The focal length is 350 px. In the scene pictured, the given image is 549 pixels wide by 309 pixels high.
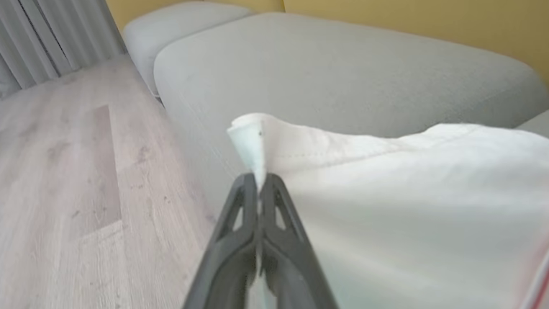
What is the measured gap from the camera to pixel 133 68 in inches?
101.22

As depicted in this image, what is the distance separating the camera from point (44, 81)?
297.8 cm

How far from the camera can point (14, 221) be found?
115.7 centimetres

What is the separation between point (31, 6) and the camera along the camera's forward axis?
274.8 cm

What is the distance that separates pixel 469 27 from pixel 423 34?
4.98 inches

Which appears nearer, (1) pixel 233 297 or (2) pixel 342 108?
(1) pixel 233 297

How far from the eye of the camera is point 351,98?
56.7cm

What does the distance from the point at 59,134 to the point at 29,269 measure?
1.039m

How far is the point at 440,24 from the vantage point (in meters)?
0.802

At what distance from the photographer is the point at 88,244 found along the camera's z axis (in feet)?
3.196

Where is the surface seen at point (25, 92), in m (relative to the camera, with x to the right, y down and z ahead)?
(-2.085, -0.521, 2.804)

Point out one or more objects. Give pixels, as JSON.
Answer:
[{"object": "white sleeve", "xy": [408, 199]}]

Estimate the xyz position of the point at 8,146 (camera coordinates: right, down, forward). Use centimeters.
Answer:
(-143.4, -4.3, 179.9)

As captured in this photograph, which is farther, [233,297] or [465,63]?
[465,63]

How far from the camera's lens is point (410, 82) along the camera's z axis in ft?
1.888

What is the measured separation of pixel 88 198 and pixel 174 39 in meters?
0.704

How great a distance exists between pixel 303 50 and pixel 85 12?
113.75 inches

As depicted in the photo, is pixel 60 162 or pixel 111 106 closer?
pixel 60 162
